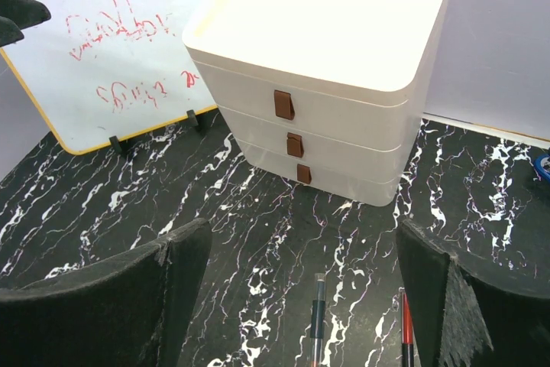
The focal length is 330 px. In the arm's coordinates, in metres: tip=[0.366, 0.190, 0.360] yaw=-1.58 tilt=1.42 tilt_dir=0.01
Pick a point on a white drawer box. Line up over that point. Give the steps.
White drawer box: at (367, 164)
Going straight down, the gripper lands at: (346, 332)
Gap right in the picture: about 0.045 m
Gap up in the picture: about 0.184 m
Picture right, in the arm's axes = (cos(yaw), sin(yaw)) = (cos(-1.58), sin(-1.58)) = (-0.009, -1.000)
Picture up, in the arm's axes = (-sin(yaw), cos(yaw)) = (1.000, -0.009)
Move = gap right * picture right + gap up * picture up = 0.045 * (-0.009, -1.000) + 0.184 * (1.000, -0.009) = (0.184, -0.047) m
Goal = tip + move = (0.366, 0.190) + (0.184, -0.047) = (0.550, 0.143) m
Distance to move = sqrt(0.184^2 + (-0.047)^2) = 0.190 m
Lined up before moving (within 0.02 m)? 0.190 >= 0.02, so no
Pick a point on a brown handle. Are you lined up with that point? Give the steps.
Brown handle: at (283, 105)
Going straight down, the gripper lands at: (346, 332)
Gap right in the picture: about -0.047 m
Gap up in the picture: about 0.216 m
Picture right, in the arm's axes = (cos(yaw), sin(yaw)) = (cos(-1.58), sin(-1.58)) = (-0.009, -1.000)
Picture up, in the arm's axes = (-sin(yaw), cos(yaw)) = (1.000, -0.009)
Move = gap right * picture right + gap up * picture up = -0.047 * (-0.009, -1.000) + 0.216 * (1.000, -0.009) = (0.216, 0.045) m
Goal = tip + move = (0.366, 0.190) + (0.216, 0.045) = (0.582, 0.235) m
Distance to move = sqrt(0.216^2 + 0.045^2) = 0.221 m
Lined up (within 0.02 m)? 0.221 >= 0.02, so no
